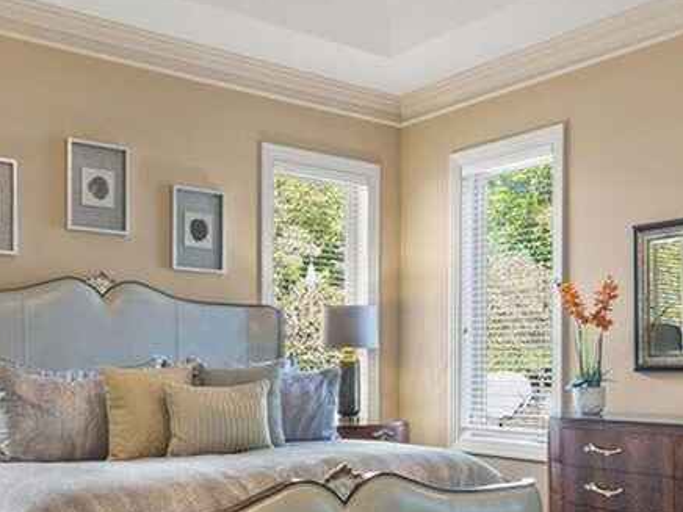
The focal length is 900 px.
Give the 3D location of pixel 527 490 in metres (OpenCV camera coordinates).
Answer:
(0.69, 0.88, 3.24)

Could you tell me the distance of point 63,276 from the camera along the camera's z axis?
15.0ft

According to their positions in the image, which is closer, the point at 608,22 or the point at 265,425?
the point at 265,425

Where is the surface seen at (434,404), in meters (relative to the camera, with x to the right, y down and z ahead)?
(0.59, 0.96, 5.64)

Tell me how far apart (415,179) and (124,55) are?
2.01 metres

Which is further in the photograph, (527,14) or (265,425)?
(527,14)

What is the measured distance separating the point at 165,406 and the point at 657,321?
2428 mm

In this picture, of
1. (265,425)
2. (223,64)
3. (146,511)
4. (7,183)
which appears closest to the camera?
(146,511)

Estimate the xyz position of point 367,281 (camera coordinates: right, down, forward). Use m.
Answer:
(0.17, 0.18, 5.91)

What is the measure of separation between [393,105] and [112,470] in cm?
383

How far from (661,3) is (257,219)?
8.01ft

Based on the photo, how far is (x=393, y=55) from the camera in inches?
208

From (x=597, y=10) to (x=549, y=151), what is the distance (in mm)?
813

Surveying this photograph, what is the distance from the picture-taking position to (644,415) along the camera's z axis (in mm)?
4277

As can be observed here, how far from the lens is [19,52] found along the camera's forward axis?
4.64 meters

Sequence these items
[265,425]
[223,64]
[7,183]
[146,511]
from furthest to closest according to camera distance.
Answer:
[223,64]
[7,183]
[265,425]
[146,511]

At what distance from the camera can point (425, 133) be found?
5994 millimetres

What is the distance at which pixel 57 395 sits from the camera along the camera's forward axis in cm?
349

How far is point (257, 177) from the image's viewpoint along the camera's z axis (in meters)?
5.42

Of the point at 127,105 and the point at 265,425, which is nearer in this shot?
the point at 265,425

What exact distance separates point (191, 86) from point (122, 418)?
2351mm

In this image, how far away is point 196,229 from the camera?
5.08 metres

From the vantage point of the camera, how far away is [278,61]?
5.42 metres
